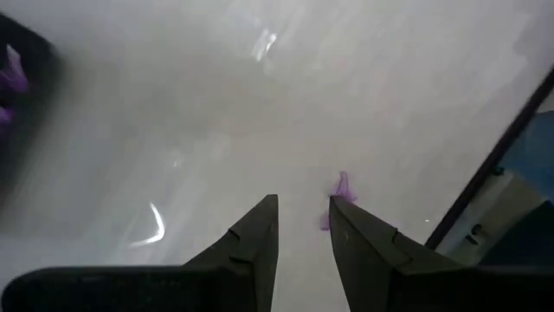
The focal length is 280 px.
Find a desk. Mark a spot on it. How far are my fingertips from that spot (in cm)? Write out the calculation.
Where the fingertips would meet: pixel (305, 208), depth ≈ 11.0 cm
Desk: pixel (260, 113), depth ≈ 19.7 cm
Forward = object depth - fingertip depth = 19.7 - 11.0 = 8.7 cm
Right of the fingertips ≈ -2.4 cm
Down from the fingertips ≈ -5.1 cm
Total distance = √(forward² + right² + down²) = √(8.7² + (-2.4)² + (-5.1)²) = 10.4 cm
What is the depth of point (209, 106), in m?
0.187
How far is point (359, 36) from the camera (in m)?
0.196
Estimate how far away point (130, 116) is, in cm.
17.8
